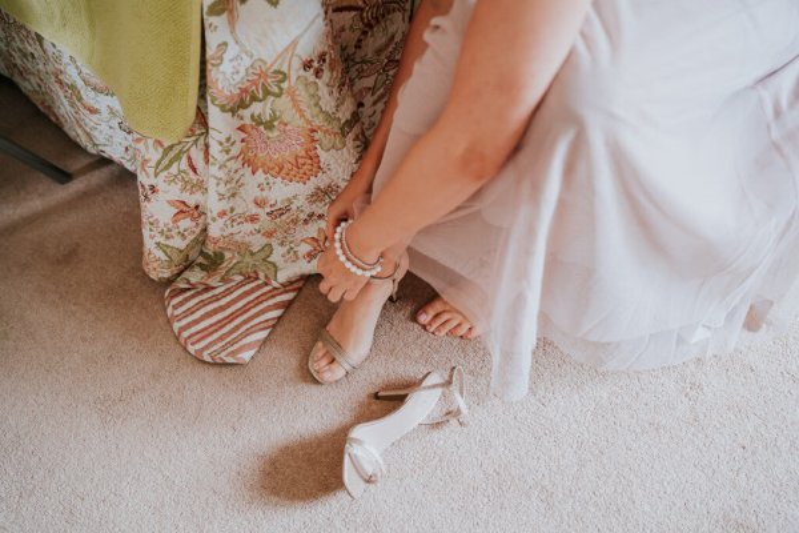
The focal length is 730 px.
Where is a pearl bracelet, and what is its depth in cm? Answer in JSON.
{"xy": [350, 256], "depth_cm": 87.5}
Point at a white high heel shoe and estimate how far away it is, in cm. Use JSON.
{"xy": [397, 427], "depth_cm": 91.3}
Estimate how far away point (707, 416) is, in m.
0.95
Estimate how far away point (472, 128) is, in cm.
69.8
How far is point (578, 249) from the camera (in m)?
0.77
